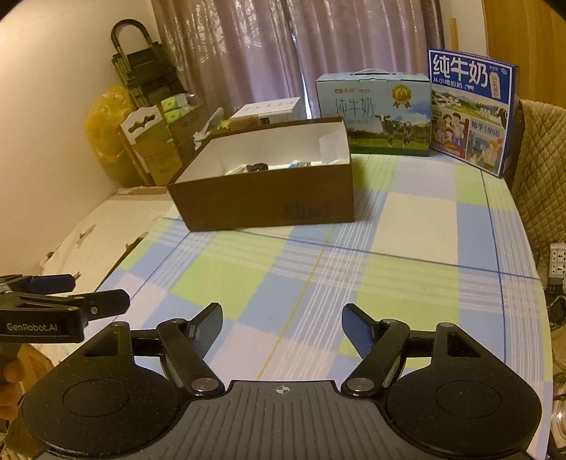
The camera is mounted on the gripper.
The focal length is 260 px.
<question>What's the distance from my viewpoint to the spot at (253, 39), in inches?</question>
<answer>Approximately 50.5 in.</answer>
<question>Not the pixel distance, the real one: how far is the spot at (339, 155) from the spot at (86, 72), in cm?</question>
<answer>Approximately 175.2 cm.</answer>
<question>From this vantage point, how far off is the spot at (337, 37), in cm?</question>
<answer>Approximately 111.7 cm.</answer>
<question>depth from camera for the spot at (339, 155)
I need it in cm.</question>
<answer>Approximately 60.4 cm.</answer>
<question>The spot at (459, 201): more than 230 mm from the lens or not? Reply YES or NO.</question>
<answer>YES.</answer>
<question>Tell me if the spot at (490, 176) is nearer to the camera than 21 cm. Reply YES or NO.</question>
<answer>NO.</answer>
